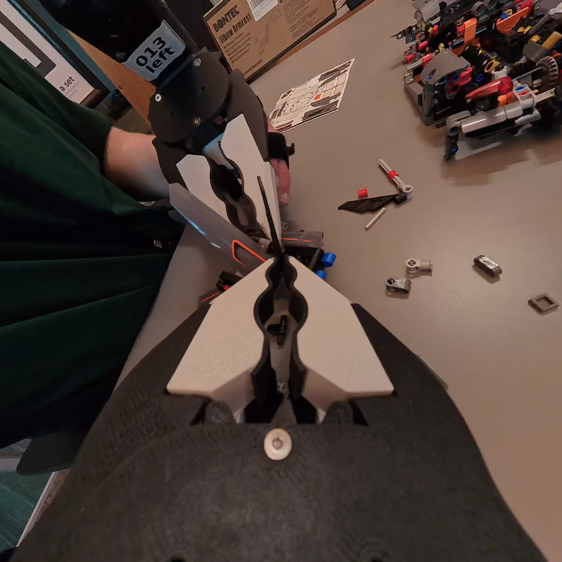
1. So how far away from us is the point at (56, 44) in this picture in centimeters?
54.5
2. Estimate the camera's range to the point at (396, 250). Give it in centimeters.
18.0
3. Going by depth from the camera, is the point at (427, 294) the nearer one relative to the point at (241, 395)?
no
